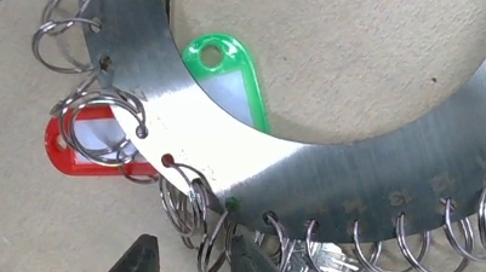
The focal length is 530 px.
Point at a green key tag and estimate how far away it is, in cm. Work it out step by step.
Position in the image: (217, 57)
Edge pixels: (199, 38), (267, 119)
Span in the image = √((267 − 199)² + (119 − 38)²) = 106 px
Actual span ≈ 3.0 cm
Depth = focal length × actual span / span in the image = 530 × 3.0 / 106 = 15.0 cm
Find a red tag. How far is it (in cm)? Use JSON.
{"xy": [95, 122], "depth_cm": 16.9}
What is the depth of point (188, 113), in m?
0.15
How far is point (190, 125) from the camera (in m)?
0.15
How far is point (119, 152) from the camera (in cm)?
16.8
